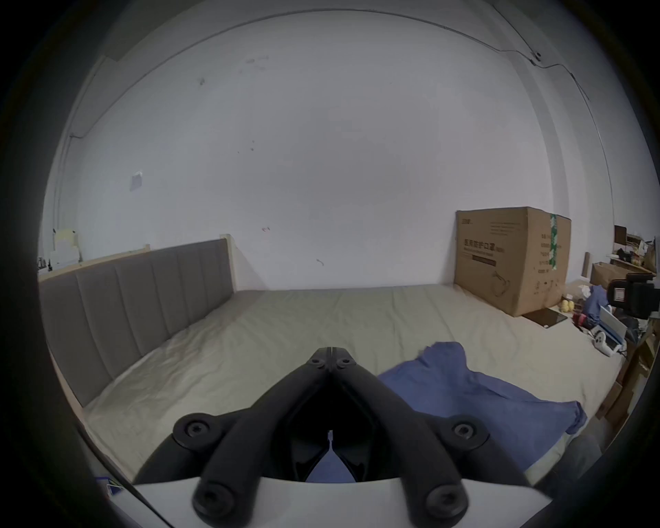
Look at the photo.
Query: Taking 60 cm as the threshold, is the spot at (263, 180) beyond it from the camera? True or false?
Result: True.
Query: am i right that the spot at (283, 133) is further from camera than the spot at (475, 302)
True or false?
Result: True.
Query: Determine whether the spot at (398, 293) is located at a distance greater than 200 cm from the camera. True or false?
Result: False.
